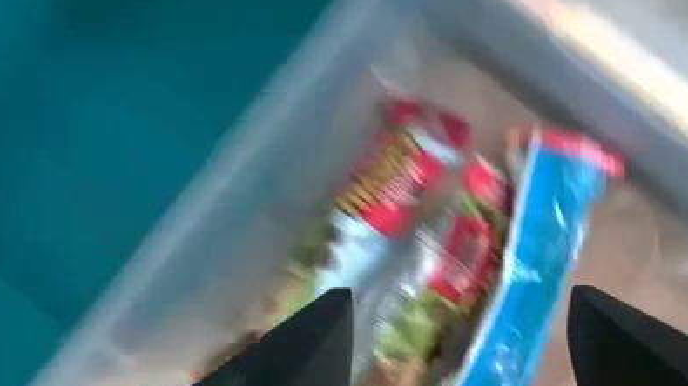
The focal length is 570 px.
Let me check the distance from the blue-wrapped bar at (512,301) to pixel (249,273). A rough figure will do.
0.10 m
Let me check the distance from pixel (258,366) to pixel (328,214). A rough figure will do.
0.11 m
Let me check the distance from pixel (136,91) to pixel (610,120). A rough figure will do.
0.17 m
